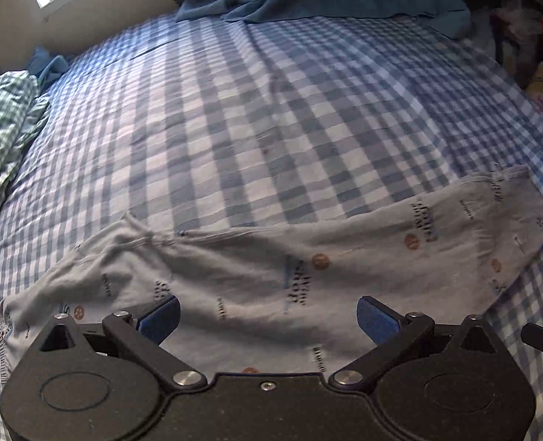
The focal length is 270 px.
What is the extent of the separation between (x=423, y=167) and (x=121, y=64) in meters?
0.71

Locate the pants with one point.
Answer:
(265, 265)

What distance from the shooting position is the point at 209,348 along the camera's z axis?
232mm

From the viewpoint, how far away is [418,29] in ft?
1.67

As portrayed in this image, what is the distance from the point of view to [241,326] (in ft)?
0.76

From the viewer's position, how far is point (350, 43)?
0.46 meters

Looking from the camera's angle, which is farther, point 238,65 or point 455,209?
point 238,65

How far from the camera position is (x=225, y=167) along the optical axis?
13.03 inches

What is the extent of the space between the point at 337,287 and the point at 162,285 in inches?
6.55

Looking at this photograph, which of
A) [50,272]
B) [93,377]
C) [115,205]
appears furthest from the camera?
[115,205]

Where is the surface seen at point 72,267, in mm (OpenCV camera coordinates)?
(-235, 53, 260)

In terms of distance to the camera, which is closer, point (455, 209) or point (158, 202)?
point (455, 209)

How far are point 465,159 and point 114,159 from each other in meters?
0.51

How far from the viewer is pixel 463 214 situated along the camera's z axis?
0.805 ft

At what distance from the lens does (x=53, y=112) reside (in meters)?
0.51

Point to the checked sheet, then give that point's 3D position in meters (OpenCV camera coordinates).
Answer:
(228, 126), at (-0.059, -0.131, 0.367)

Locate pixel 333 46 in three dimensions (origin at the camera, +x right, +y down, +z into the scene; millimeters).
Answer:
(125, -351, 465)

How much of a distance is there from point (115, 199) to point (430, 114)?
0.45 meters

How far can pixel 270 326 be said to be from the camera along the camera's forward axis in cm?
23.1
